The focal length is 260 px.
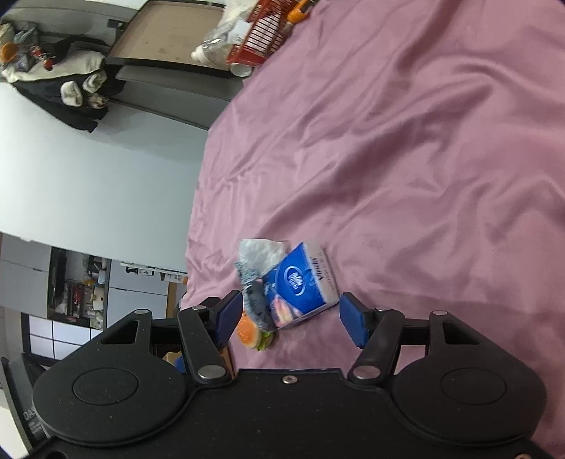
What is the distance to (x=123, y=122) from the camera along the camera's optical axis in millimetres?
1194

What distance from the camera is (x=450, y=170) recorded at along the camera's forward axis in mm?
127

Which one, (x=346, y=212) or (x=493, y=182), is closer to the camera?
(x=493, y=182)

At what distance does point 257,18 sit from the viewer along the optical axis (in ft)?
1.180

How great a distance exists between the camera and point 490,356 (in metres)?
0.051

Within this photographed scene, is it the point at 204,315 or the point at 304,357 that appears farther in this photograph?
the point at 304,357

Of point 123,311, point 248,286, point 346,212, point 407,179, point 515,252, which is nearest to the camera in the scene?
point 515,252

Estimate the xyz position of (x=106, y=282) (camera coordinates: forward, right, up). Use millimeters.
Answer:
(1977, -1694, -457)

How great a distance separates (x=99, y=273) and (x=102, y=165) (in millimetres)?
1452

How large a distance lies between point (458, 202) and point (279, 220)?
0.162 meters

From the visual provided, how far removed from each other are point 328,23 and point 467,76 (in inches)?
8.96

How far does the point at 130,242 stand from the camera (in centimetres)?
122.4

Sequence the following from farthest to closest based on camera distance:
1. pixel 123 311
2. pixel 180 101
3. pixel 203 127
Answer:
pixel 123 311
pixel 203 127
pixel 180 101

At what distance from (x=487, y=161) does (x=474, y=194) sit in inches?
0.79

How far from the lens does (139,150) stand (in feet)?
4.145

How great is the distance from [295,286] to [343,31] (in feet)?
0.887

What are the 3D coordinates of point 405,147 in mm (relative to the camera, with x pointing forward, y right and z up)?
(150, 73, 55)

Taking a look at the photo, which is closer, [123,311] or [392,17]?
[392,17]

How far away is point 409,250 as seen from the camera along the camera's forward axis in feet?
0.472

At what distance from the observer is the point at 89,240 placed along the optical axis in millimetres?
1084

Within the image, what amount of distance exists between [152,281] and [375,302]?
8.310 ft

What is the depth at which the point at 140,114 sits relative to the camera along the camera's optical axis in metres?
1.254

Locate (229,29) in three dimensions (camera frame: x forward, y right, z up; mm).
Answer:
(502, -152, 510)
